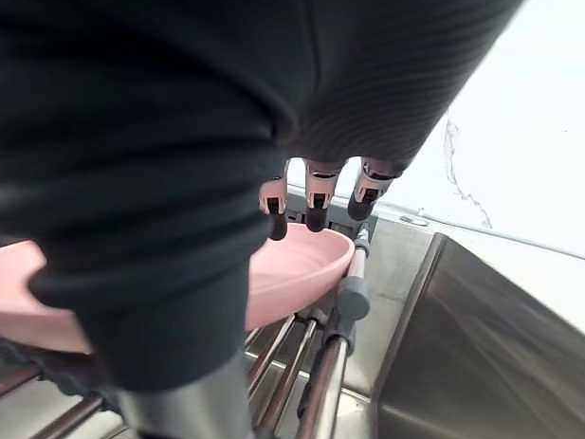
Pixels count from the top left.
quick q: the rack bars at [336, 308] under 3 inches from the cam? no
quick q: the spot at pixel [554, 246] under 20 inches from the cam? yes
quick q: the spot at pixel [290, 147] under 2 inches from the cam? no
quick q: the spot at pixel [554, 216] under 33 inches from the cam? yes
quick q: the spot at pixel [274, 255] under 4 inches from the cam? no
